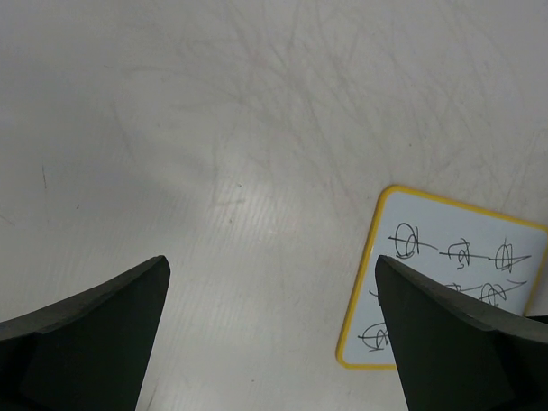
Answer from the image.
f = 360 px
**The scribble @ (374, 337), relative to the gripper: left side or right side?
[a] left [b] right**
[b] right

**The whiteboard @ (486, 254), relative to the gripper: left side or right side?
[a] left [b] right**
[b] right

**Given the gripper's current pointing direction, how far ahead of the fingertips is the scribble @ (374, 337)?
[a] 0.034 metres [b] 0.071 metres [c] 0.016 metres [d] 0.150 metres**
[b] 0.071 metres

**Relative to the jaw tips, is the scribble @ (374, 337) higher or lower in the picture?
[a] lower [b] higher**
[a] lower

